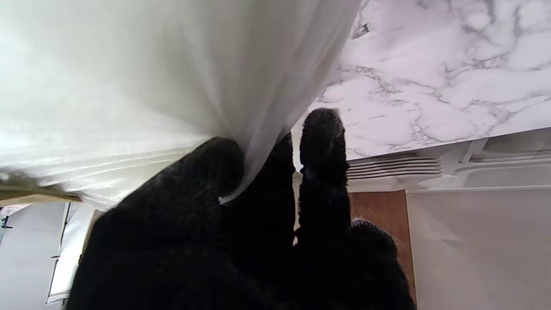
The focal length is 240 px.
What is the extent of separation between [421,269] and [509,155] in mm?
218

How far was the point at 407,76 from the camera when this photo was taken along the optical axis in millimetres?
210

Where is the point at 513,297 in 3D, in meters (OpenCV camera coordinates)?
(0.331, 0.181, 0.312)

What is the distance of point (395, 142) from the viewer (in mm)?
352

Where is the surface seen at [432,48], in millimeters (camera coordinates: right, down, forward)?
(125, -89, 179)

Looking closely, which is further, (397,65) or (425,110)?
(425,110)

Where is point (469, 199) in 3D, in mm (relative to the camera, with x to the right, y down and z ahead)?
(313, 54, 365)

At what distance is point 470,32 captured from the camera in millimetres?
163

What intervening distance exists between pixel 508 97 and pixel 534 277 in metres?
0.26

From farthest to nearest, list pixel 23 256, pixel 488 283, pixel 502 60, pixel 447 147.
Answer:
pixel 23 256 > pixel 447 147 > pixel 488 283 > pixel 502 60

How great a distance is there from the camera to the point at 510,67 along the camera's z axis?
194mm

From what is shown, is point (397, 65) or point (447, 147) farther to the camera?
point (447, 147)

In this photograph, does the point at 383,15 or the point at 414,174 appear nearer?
the point at 383,15

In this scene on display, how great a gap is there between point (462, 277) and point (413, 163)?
0.603 feet

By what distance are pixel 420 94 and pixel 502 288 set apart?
12.13 inches

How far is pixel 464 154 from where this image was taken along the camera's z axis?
0.38 m

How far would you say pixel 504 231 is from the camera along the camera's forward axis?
33.6 centimetres

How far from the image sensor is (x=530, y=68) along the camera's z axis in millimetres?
195

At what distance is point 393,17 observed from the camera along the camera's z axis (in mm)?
154

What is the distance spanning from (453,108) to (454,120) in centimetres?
3.7

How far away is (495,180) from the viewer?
0.35 m

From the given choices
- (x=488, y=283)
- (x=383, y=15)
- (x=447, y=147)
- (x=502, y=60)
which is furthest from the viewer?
(x=447, y=147)

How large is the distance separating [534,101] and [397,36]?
0.20 metres
